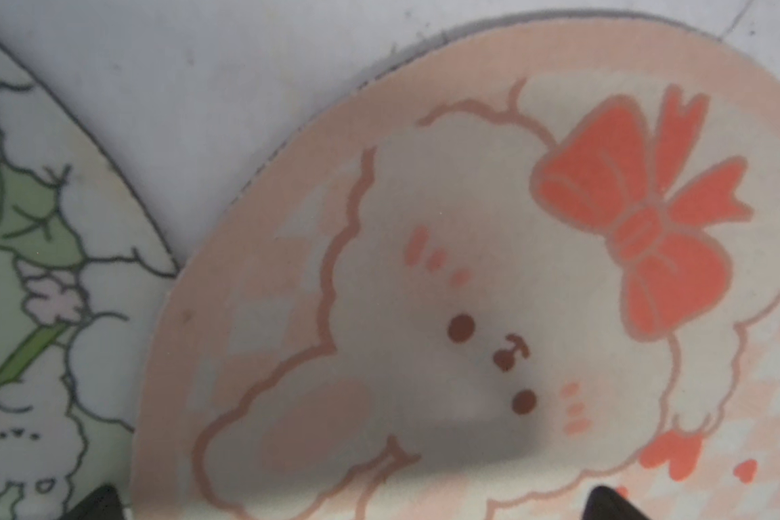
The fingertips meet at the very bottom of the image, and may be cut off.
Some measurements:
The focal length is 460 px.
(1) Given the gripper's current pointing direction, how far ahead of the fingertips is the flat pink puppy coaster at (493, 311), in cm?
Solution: 1.7 cm
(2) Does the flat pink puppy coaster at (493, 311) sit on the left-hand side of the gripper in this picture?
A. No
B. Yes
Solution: A. No
